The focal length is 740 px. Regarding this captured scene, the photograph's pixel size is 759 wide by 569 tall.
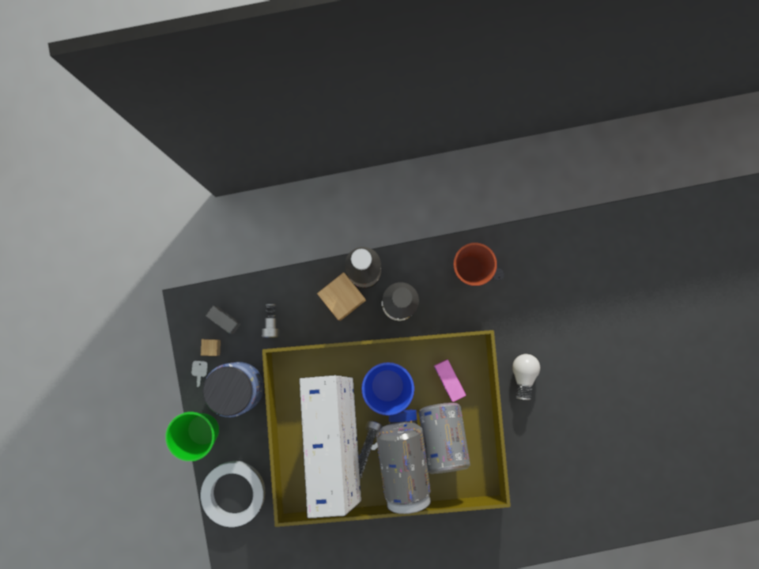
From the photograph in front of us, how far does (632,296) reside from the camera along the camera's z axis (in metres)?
1.350

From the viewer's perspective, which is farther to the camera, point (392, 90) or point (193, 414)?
point (392, 90)

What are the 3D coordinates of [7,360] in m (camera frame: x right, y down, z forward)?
(-1.050, 0.215, 2.083)

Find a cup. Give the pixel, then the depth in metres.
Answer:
(387, 389), 1.331 metres

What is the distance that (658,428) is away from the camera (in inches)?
52.45

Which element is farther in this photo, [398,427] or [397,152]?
[397,152]

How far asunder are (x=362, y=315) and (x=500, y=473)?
372 mm

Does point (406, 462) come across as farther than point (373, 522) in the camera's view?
No

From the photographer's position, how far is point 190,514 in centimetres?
205.0

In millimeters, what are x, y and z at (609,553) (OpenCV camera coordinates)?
(637, 744, 2040)

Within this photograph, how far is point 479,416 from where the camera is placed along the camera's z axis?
1.332 meters

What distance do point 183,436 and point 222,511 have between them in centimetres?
15.3

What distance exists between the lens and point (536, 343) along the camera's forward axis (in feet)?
4.409

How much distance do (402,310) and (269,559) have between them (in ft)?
1.716

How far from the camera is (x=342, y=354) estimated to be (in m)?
1.340

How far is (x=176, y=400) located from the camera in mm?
2073

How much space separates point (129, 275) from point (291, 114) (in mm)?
846

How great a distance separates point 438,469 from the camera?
48.69 inches

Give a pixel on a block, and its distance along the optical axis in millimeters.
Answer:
(223, 319), 1312 millimeters
